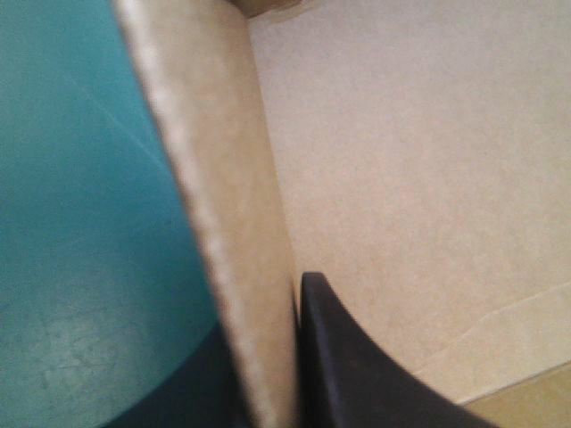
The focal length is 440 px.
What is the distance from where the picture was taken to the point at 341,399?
0.06m

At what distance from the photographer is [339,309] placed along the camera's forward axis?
95 millimetres

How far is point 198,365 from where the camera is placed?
0.08m

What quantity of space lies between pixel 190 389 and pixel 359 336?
0.110 ft

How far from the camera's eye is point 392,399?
0.211 ft

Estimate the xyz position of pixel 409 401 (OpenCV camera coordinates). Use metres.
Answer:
(0.018, 0.030, 0.063)

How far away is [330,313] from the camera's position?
93 millimetres

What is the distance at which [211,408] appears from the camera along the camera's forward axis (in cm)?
6.2

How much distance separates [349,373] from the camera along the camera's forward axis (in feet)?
0.24

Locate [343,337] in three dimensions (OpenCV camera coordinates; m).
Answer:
(0.012, 0.028, 0.084)

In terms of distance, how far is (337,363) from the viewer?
0.248 ft

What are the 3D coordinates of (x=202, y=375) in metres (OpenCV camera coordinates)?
(-0.013, 0.030, 0.072)

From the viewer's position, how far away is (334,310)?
95 mm
